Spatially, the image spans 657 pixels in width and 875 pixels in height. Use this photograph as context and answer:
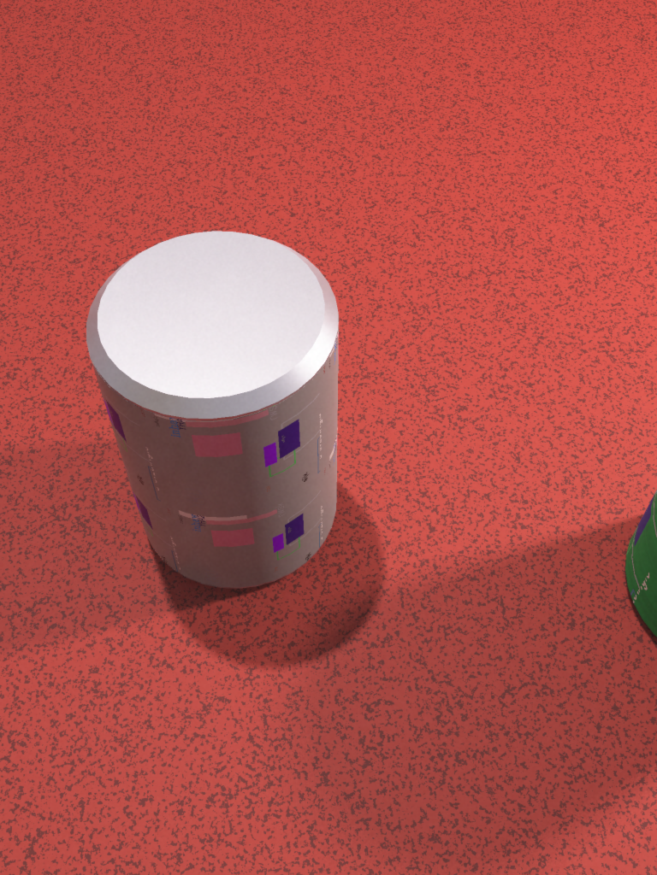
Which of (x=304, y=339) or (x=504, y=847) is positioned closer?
(x=304, y=339)

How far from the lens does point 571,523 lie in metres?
0.36

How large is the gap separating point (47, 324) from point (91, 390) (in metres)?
0.04

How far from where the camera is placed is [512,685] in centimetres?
32.4

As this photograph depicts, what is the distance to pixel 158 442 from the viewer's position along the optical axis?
0.27 m

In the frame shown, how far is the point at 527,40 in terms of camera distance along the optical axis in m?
0.55

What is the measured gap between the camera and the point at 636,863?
29.1 cm

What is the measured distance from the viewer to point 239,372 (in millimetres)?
262

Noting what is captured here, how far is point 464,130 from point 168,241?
261 mm

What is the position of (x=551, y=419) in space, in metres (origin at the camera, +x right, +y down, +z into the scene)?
(0.091, -0.007, 0.389)

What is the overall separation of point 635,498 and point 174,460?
0.19m

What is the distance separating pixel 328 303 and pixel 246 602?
4.76 inches

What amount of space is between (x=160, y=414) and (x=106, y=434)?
0.13m

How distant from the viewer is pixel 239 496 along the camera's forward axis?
291 mm

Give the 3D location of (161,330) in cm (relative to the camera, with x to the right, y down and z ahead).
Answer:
(-4.8, -3.1, 27.1)

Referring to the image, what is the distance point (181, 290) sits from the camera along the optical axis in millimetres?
280

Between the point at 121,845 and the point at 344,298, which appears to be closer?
the point at 121,845

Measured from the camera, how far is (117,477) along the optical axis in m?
0.37

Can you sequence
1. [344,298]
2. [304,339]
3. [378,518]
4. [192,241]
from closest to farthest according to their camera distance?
1. [304,339]
2. [192,241]
3. [378,518]
4. [344,298]

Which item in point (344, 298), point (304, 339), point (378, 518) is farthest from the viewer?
point (344, 298)

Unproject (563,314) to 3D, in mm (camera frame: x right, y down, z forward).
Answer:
(105, -55, 423)

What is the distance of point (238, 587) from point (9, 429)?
12.3cm
